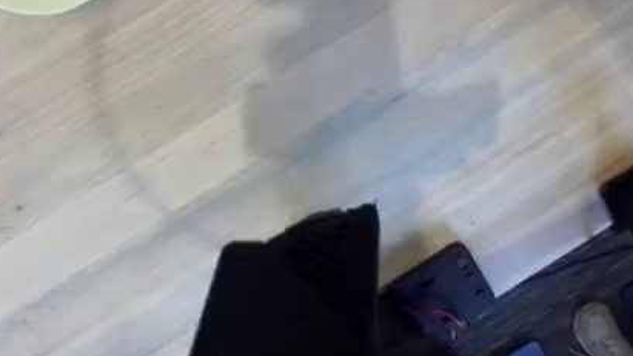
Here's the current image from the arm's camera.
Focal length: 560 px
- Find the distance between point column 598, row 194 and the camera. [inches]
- approximately 18.7 inches
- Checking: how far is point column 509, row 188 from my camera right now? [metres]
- approximately 0.465 metres
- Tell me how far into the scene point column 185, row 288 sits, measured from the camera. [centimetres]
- approximately 46.5 centimetres
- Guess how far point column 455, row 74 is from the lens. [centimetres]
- approximately 43.3 centimetres
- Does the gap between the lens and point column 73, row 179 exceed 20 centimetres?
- yes
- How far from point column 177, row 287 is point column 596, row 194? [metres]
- approximately 0.366 metres
